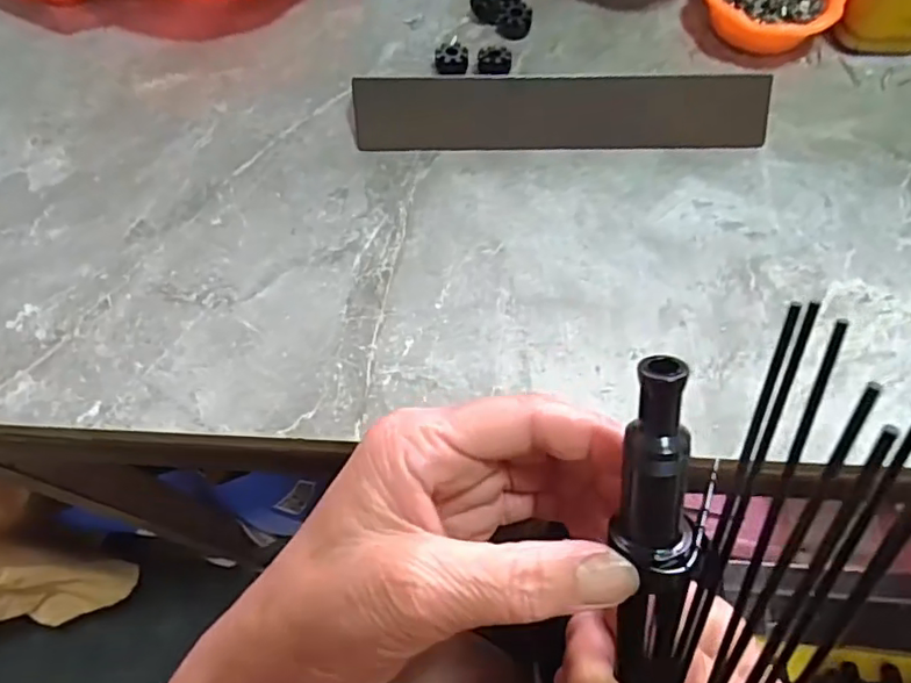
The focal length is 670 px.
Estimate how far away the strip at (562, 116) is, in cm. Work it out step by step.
Edge pixels: (353, 114), (769, 111)
Physical span ≈ 22.2 cm
Apparent span = √((769 − 353)² + (114 − 111)²) = 416 px
Distance from the camera = focal length × physical span ÷ apparent span = 670 × 22.2 ÷ 416 = 35.8 cm
